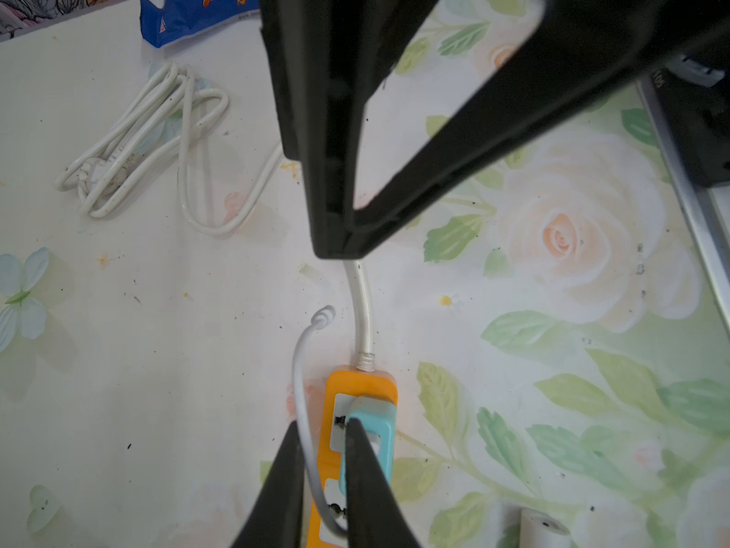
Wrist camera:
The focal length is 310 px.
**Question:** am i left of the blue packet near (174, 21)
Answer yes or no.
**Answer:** No.

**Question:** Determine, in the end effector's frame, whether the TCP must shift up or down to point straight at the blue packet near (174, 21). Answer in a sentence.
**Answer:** It's up.

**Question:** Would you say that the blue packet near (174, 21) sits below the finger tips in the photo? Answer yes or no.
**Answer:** No.

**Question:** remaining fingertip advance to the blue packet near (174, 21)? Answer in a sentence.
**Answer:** That'd be 34.6 cm.

